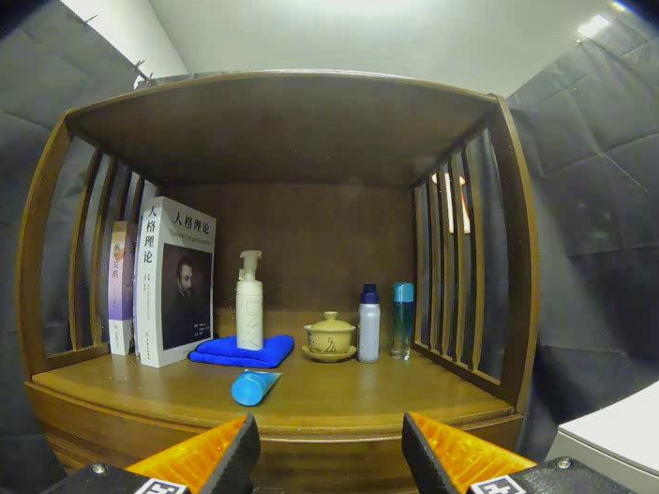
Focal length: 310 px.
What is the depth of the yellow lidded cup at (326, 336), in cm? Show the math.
True span ≈ 7.0 cm
Edges: (307, 336), (352, 336)
Apparent span = 352 − 307 = 45 px
Depth = focal length × true span / apparent span = 310 × 7.0 / 45 = 48.2 cm
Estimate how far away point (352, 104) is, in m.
0.295
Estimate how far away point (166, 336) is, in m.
0.388
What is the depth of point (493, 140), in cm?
28.4
